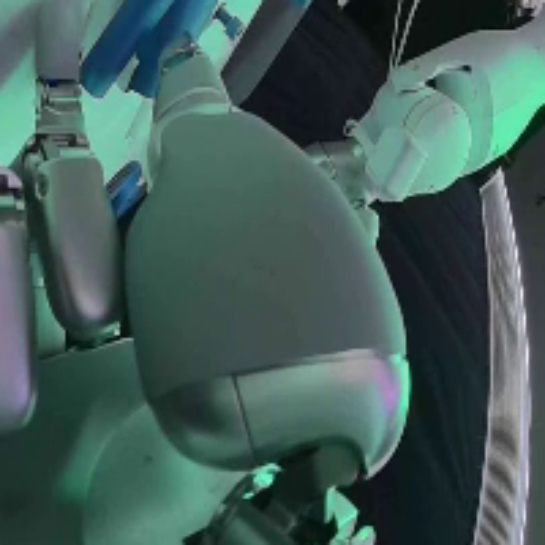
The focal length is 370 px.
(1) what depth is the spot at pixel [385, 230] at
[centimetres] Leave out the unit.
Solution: 153.2
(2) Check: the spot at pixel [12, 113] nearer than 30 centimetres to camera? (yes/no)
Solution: Yes.
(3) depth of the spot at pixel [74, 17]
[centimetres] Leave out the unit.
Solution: 9.7
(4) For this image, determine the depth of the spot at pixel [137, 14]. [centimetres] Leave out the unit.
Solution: 10.8
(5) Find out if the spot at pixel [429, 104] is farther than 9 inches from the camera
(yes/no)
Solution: Yes.
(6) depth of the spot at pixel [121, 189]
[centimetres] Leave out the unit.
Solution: 32.8
